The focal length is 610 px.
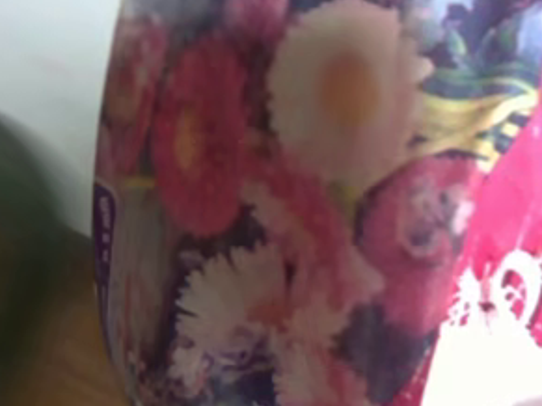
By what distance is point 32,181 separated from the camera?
0.58m

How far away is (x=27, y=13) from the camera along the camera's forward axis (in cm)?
46.7

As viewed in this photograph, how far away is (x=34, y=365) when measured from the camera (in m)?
0.52

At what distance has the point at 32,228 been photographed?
0.60 m

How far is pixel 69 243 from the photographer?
613 millimetres

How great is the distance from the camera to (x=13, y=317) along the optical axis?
53.8cm

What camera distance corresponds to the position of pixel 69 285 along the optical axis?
23.00 inches

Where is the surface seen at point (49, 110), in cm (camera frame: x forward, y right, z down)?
(52.3, -18.6, -7.7)

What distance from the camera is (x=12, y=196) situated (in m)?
0.60

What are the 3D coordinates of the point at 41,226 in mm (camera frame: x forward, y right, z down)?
(609, -225, 23)

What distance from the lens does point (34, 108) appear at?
1.721 feet
